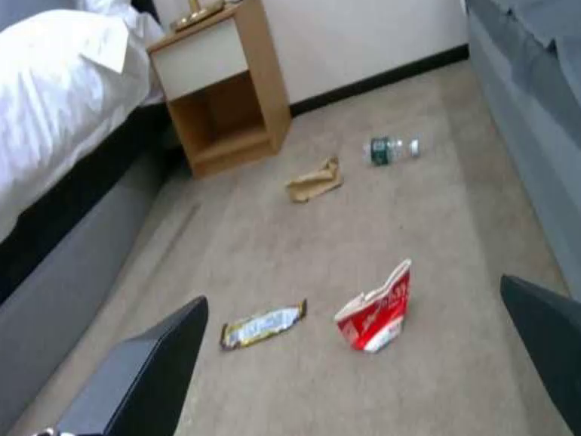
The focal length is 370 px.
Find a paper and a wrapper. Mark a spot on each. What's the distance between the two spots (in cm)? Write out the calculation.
Paper: pixel (315, 181), depth ~ 117.8 cm
Wrapper: pixel (261, 325), depth ~ 84.2 cm
Offset across the image ~ 31.3 cm
Depth offset = 117.8 - 84.2 = 33.6 cm
Distance = sqrt(offset across the image**2 + depth offset**2) = sqrt(31.3**2 + 33.6**2) = 45.9 cm
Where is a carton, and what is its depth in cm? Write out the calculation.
Pixel: (377, 314)
Edge pixels: (371, 291), (400, 330)
Apparent span = sqrt((400 - 371)**2 + (330 - 291)**2) = 49 px
True span ~ 8.5 cm
Depth = focal length * true span / apparent span = 370 * 8.5 / 49 = 64.2 cm
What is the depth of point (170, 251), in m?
1.247
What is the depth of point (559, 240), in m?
0.645
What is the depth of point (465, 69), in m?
1.503
